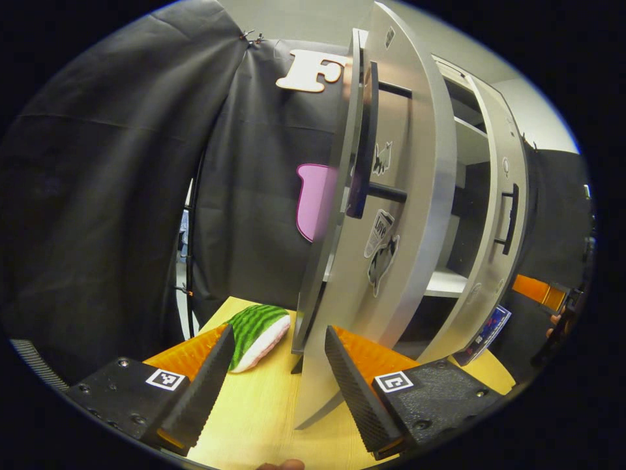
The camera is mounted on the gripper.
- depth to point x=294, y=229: 66 cm
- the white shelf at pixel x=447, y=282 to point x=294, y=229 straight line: 49 cm
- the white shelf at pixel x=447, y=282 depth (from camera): 44 cm
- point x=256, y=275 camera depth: 69 cm
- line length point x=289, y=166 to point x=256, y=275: 43 cm
